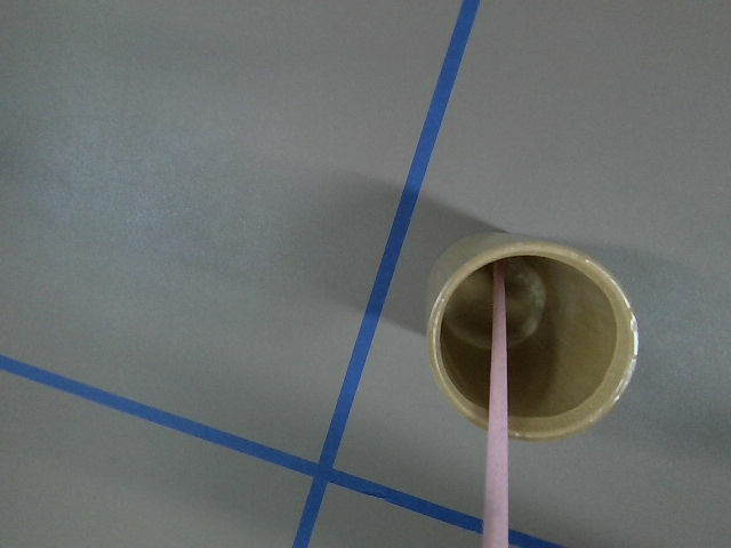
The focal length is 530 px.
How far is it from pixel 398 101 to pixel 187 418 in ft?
0.825

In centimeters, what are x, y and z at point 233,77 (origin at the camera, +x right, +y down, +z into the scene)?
(-8.5, -12.4, 33.5)

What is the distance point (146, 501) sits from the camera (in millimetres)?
367

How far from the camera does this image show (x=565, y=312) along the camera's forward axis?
283 mm

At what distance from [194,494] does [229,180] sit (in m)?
0.216

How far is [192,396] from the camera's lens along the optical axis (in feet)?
1.171

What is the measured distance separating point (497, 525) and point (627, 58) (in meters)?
0.278

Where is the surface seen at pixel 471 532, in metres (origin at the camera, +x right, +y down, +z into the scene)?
(0.069, 0.173, 0.350)

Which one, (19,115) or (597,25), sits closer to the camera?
(597,25)

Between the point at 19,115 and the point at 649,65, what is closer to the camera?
the point at 649,65

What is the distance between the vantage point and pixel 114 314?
1.168 feet

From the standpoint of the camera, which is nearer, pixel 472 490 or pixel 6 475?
pixel 472 490

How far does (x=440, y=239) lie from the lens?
0.334m

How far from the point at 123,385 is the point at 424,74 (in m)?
0.285

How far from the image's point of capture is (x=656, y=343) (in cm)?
32.9

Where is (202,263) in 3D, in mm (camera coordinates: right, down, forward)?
(-108, -6, 348)

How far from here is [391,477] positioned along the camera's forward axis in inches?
13.83

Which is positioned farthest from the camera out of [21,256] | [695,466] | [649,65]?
[21,256]

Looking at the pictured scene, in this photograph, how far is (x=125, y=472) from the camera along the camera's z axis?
36.6 centimetres

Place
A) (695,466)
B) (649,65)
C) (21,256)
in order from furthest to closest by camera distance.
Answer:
(21,256) > (695,466) > (649,65)

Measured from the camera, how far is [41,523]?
375 millimetres

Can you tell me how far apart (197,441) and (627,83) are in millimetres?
358

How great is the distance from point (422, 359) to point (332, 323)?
6.2 centimetres
